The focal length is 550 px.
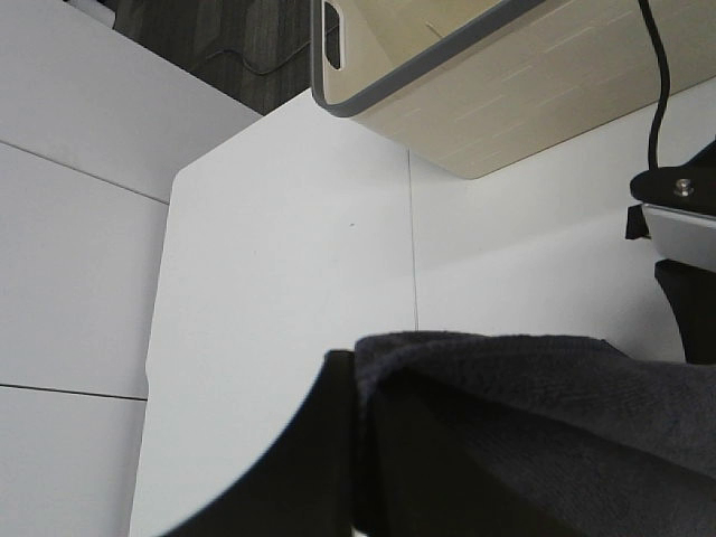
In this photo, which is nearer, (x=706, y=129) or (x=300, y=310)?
(x=706, y=129)

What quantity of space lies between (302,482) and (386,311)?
581mm

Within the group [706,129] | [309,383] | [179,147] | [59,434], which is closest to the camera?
[706,129]

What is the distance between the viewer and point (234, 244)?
3.007 ft

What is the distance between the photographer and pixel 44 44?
104.9 centimetres

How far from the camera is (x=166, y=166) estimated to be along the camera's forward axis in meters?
1.186

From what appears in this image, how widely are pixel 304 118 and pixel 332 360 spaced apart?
812mm

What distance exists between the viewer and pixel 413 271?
0.638 m

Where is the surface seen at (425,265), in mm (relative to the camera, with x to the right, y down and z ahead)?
(80, 24, 629)

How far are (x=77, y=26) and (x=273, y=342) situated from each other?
80.3cm

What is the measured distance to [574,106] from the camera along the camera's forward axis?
0.499 meters

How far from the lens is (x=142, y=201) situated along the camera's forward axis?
111.3 centimetres

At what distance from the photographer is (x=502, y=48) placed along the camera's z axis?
0.419m

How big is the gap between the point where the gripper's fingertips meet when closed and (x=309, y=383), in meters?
0.600

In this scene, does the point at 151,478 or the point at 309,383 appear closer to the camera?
the point at 309,383

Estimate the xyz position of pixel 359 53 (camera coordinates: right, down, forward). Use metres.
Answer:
(0.004, -0.196, 0.567)

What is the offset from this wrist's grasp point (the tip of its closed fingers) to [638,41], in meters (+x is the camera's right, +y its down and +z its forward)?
(0.215, -0.186, 0.304)

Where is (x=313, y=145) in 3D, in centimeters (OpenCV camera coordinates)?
(-6.5, -15.1, 84.7)

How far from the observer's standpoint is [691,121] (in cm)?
47.7

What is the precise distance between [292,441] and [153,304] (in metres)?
1.056

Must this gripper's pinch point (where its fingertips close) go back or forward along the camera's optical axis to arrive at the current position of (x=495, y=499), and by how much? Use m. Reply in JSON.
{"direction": "back", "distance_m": 0.055}

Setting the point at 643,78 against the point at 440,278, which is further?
the point at 440,278

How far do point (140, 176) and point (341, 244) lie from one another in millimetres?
590

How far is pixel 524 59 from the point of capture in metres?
0.432

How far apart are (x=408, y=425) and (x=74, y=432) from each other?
3.180 feet

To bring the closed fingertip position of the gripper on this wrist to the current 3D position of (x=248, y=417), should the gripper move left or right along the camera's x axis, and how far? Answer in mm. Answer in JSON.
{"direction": "left", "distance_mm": 147}

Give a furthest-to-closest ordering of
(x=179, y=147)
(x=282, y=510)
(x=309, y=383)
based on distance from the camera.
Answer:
(x=179, y=147) → (x=309, y=383) → (x=282, y=510)
